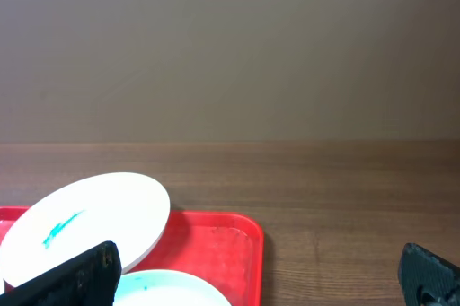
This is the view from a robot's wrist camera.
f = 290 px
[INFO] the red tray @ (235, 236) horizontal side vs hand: left
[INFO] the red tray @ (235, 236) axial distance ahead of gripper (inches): 8.5
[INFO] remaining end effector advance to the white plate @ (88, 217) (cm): 23.7
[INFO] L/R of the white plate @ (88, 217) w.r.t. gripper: left
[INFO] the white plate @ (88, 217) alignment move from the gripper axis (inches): left: 9.0 / down: 6.7
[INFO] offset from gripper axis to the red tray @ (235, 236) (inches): left: 1.2 / down: 7.1
